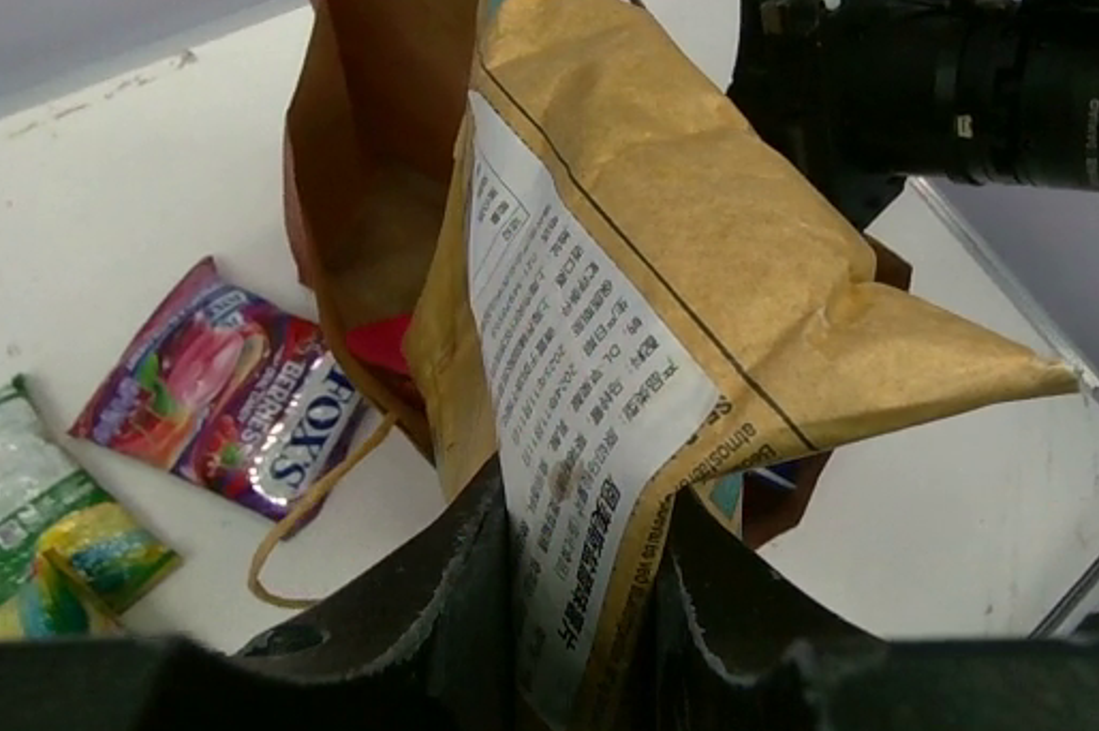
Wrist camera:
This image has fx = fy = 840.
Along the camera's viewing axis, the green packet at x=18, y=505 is 44.9cm out.
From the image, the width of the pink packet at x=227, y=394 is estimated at 14.1cm.
